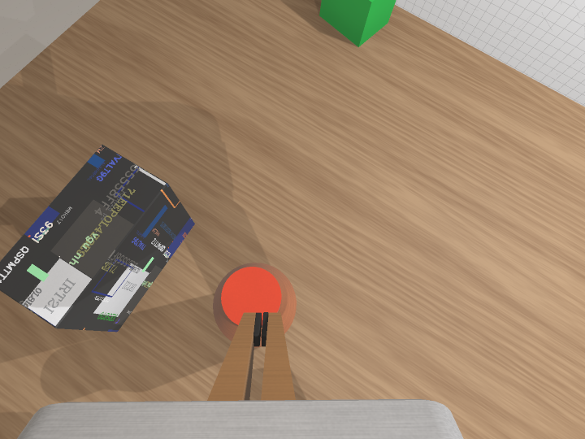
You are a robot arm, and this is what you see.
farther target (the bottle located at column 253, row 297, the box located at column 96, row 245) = box
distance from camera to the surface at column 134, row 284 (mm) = 278
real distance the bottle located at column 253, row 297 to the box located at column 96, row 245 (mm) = 110
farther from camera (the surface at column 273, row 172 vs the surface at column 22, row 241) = surface at column 273, row 172
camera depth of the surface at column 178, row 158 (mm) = 347
